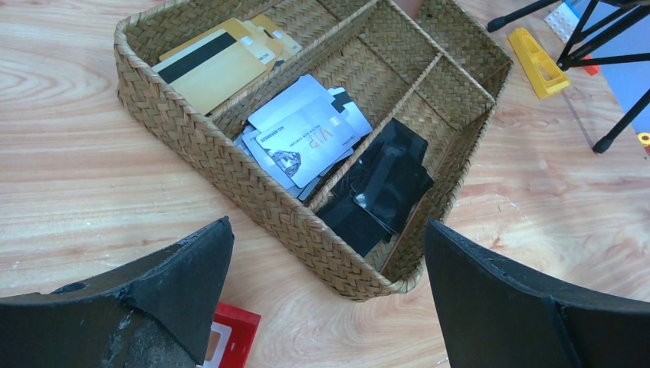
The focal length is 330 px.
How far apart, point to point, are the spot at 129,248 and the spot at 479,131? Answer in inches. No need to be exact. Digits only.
12
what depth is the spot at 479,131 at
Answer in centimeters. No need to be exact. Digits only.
33
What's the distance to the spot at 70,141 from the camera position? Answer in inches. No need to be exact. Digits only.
9
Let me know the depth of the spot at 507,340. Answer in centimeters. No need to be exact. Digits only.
8
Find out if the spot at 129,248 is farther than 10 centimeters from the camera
Yes.
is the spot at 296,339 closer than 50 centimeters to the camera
Yes.
